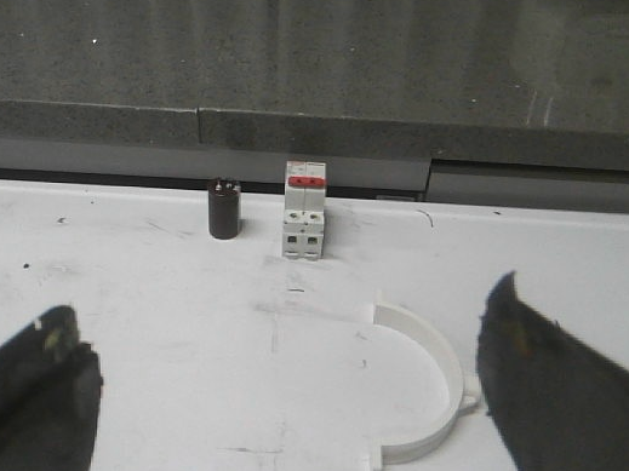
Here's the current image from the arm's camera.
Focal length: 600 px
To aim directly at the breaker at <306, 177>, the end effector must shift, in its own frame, down.
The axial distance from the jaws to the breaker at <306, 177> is 0.38m.
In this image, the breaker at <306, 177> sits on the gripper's right.
